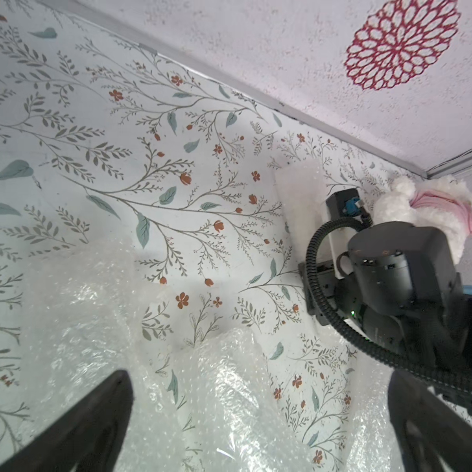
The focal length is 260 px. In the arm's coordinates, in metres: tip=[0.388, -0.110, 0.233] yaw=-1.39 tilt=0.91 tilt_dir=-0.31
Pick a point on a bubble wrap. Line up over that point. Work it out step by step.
Bubble wrap: at (86, 295)
Going straight down, the gripper lands at: (152, 343)
Gap right in the picture ≈ -0.064 m
Gap up in the picture ≈ 0.038 m
Picture right, in the arm's axes = (cos(yaw), sin(yaw)) = (cos(-1.39), sin(-1.39)) = (0.180, -0.984)
Picture up, in the arm's axes = (-sin(yaw), cos(yaw)) = (0.984, 0.180)
Move = gap right × picture right + gap up × picture up = -0.064 × (0.180, -0.984) + 0.038 × (0.984, 0.180) = (0.026, 0.070) m
Target = tip + move = (0.388, -0.110) + (0.026, 0.070) = (0.414, -0.040) m
Length of the move = √(0.026² + 0.070²) = 0.075 m
Lined up already (within 0.02 m)? 0.075 ≥ 0.02, so no
